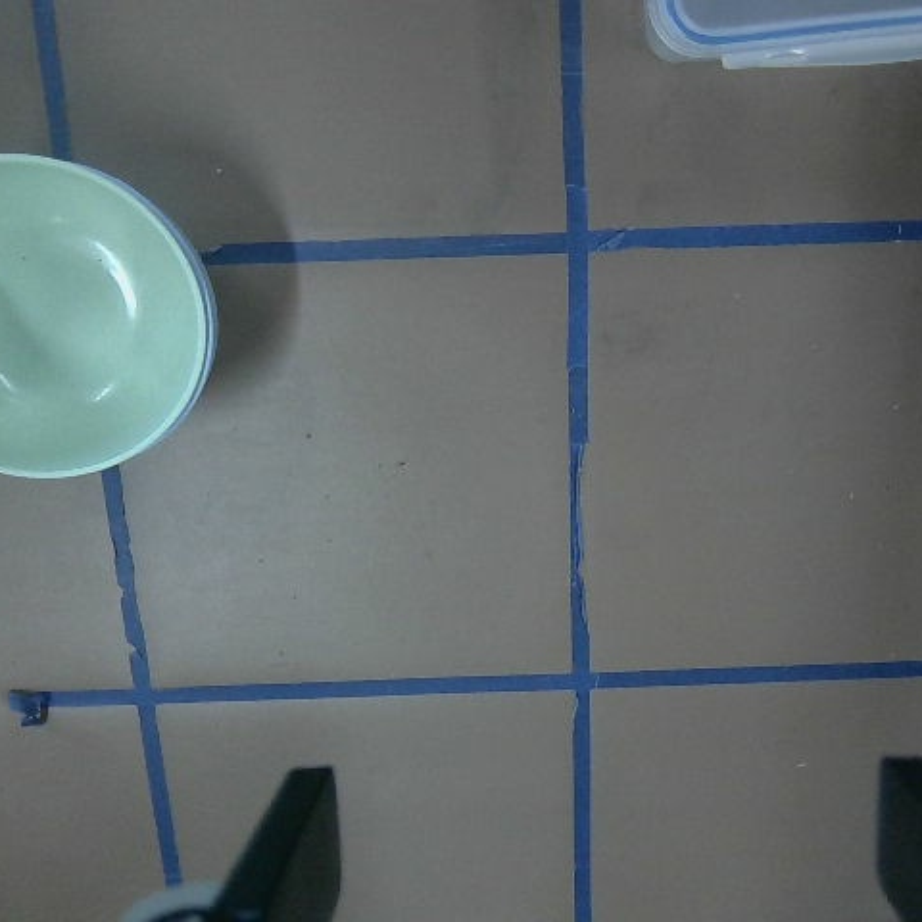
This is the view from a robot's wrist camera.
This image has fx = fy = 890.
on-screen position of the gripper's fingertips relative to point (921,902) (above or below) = above
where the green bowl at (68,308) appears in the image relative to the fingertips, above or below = above
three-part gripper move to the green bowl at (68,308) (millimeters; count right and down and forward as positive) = [-240, -101, 285]
